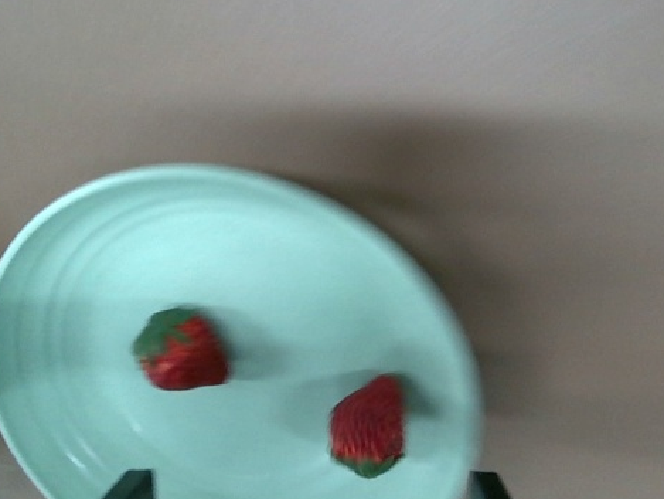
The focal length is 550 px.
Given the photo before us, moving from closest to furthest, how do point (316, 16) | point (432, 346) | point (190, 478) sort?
point (316, 16) → point (432, 346) → point (190, 478)

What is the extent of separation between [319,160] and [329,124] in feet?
0.04

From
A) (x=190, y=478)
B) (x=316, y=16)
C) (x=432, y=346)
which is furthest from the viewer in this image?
(x=190, y=478)

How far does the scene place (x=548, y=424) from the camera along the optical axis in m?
0.22

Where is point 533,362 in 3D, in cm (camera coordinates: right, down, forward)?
(7.9, 4.4, 21.2)

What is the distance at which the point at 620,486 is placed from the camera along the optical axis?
0.741 feet

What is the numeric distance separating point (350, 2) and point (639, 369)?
0.561 feet

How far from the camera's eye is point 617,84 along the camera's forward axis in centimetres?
17.4

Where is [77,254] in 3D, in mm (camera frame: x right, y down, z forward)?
(-96, 2, 209)

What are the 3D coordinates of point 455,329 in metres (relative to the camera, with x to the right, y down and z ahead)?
(0.048, 0.031, 0.211)

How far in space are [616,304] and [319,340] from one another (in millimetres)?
113

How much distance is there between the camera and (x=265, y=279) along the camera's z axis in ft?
0.69

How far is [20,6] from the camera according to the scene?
0.640ft

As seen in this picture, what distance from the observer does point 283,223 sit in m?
0.20

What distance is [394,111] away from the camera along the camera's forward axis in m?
0.19

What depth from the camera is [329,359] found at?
0.22 meters

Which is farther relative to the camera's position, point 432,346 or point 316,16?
point 432,346

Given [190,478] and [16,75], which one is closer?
[16,75]

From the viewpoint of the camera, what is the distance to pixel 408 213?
19.9cm

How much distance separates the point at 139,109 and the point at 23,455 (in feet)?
0.51

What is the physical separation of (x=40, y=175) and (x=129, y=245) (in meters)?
0.05

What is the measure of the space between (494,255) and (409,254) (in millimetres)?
31

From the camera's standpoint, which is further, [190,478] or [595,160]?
[190,478]
